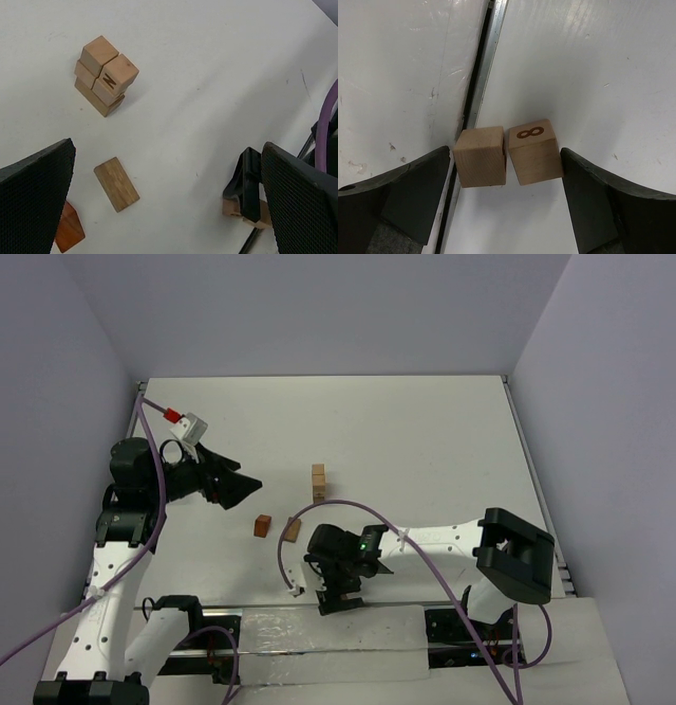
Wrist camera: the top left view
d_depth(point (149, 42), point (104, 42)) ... 13.7 cm.
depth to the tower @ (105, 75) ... 36.6 cm.
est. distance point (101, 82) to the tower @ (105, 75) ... 1.9 cm.
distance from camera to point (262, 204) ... 40.8 cm.
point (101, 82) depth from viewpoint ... 38.2 cm.
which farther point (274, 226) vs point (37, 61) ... Point (37, 61).
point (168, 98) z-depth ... 48.2 cm.
